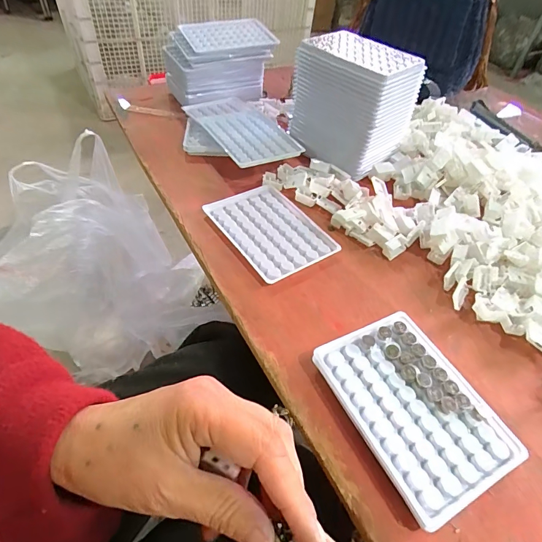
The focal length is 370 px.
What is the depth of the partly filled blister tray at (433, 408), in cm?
27.1
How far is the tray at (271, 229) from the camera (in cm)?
39.6
